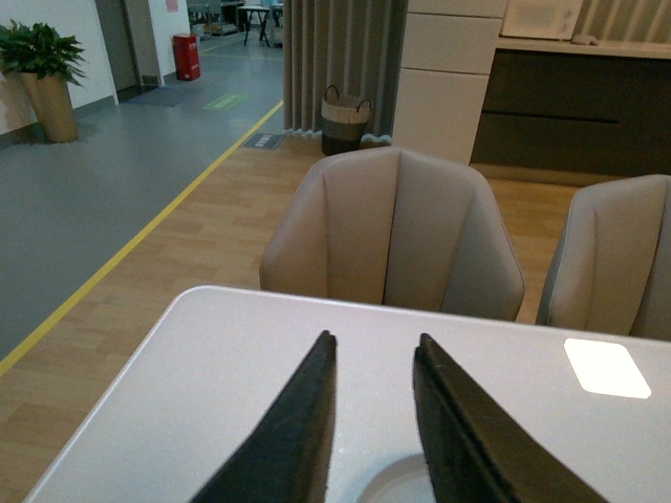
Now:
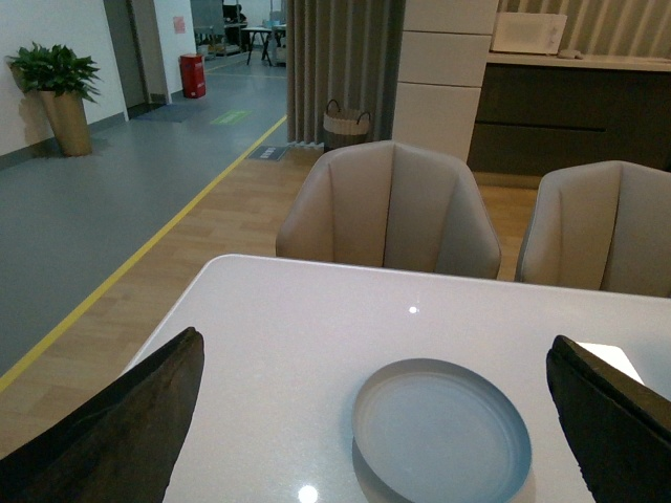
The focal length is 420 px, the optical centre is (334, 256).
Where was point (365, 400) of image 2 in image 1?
out of view
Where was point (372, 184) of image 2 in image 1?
[373, 199]
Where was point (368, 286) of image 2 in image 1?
[367, 328]
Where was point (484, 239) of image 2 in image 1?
[505, 268]
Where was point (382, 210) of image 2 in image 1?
[384, 228]
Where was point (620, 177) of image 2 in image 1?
[664, 196]
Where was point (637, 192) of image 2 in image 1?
out of view
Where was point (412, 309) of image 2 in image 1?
hidden
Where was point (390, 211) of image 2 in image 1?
[394, 230]
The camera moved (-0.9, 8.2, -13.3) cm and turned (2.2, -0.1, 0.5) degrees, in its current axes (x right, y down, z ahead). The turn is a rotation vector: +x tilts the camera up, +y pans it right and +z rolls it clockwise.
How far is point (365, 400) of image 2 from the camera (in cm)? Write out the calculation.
In image 1: out of view, so can't triangulate
Estimated depth ≈ 51.7 cm
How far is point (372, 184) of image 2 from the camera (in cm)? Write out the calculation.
In image 1: (373, 199)
Lens distortion: small
With the camera's turn undone = (373, 199) rotated by (-2.2, 0.1, -0.5) degrees = (373, 215)
Shift in y = 215 - 184 = 31 px
Pixels from centre = 215 - 256 = -41 px
Depth = (focal length × move down - pixels from centre × move ahead) / shift = (420 × 8.2 - (-41) × (-13.3)) / 31 = (3444 - 545.3) / 31 = 2898.7 / 31 = 93.5 cm
